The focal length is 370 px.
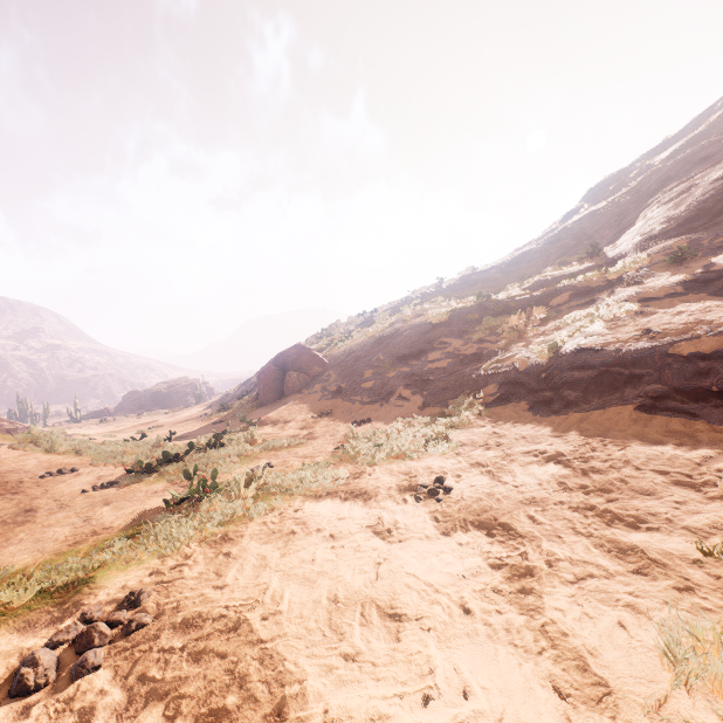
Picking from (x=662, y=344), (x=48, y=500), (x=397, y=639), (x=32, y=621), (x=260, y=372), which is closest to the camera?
(x=397, y=639)

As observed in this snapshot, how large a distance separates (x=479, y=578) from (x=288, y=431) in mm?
9195

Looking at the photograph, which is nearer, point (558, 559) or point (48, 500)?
point (558, 559)

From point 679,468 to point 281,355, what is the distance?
1695 cm

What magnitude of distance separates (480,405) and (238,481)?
198 inches

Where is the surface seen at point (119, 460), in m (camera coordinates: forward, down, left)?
(9.30, 2.45, 5.96)

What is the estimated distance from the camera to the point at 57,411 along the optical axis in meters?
69.9

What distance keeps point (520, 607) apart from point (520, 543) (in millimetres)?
782

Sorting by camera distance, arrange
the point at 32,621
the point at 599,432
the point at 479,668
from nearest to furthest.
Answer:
the point at 479,668 < the point at 32,621 < the point at 599,432

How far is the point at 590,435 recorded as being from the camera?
17.1 ft

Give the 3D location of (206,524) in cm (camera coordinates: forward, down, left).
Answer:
(407, 177, 168)

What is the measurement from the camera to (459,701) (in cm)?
168

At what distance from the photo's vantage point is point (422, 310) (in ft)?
61.2

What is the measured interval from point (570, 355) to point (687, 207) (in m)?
10.2

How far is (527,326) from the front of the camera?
435 inches

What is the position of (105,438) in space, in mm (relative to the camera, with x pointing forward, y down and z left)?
(16096, 3289, 10897)

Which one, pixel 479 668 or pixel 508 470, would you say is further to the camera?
pixel 508 470

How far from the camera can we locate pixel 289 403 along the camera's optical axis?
16033 mm

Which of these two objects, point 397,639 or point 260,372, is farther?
point 260,372

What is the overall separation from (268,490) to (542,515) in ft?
11.4

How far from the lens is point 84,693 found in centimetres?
202

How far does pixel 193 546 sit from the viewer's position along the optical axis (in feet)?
12.5

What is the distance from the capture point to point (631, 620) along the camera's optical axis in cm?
199
